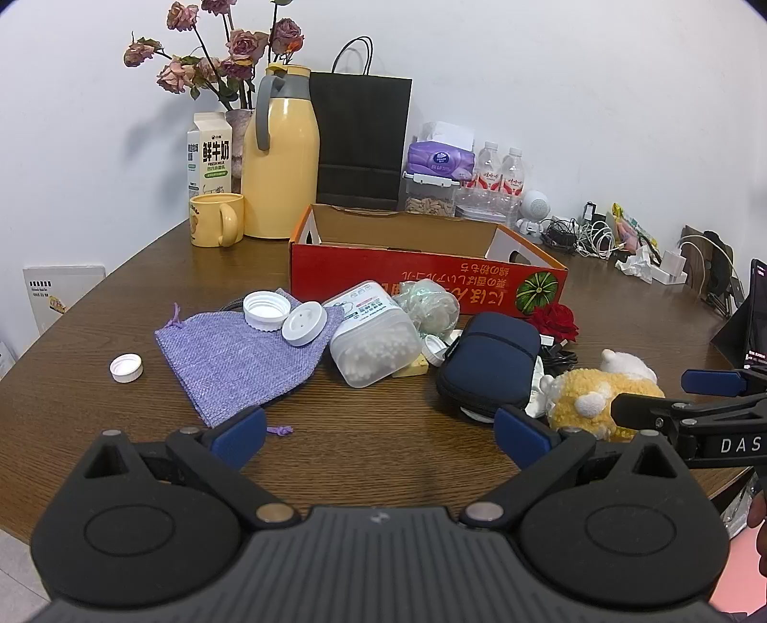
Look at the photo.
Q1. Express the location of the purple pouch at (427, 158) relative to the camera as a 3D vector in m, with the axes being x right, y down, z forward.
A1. 0.092, -0.322, 0.661

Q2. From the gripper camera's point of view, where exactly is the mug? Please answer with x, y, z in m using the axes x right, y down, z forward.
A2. -0.259, -0.165, 0.506

